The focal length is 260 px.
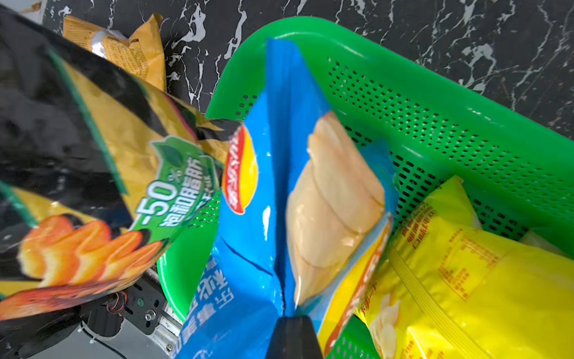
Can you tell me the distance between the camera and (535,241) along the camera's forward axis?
21.6 cm

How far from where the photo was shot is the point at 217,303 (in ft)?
0.394

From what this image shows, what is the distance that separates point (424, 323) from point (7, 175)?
8.18 inches

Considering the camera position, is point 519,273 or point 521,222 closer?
point 519,273

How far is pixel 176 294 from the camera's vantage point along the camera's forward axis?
9.21 inches

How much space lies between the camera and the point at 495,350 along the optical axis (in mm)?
125

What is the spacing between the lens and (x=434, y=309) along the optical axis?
157 millimetres

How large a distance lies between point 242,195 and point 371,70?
0.135 metres

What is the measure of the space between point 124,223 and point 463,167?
25.5 centimetres

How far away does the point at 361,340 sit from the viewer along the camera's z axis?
254mm

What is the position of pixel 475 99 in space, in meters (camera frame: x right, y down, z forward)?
(0.119, -0.047, 0.162)

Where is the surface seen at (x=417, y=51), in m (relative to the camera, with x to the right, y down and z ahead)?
(0.129, -0.118, 0.255)

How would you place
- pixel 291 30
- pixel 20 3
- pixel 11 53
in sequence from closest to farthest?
pixel 11 53, pixel 291 30, pixel 20 3

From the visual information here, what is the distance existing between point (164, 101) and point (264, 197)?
0.246 feet

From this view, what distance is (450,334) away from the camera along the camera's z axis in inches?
5.69

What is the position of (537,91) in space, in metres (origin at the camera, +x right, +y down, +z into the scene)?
(0.228, -0.075, 0.232)

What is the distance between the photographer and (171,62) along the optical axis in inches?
13.08

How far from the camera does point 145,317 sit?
0.372 metres

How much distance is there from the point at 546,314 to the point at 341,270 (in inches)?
3.98

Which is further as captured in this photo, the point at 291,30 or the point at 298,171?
the point at 291,30

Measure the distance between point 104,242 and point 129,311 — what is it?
335 millimetres

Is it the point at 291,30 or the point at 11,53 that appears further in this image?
the point at 291,30

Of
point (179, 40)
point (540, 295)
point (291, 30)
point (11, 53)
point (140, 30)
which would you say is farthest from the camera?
point (179, 40)
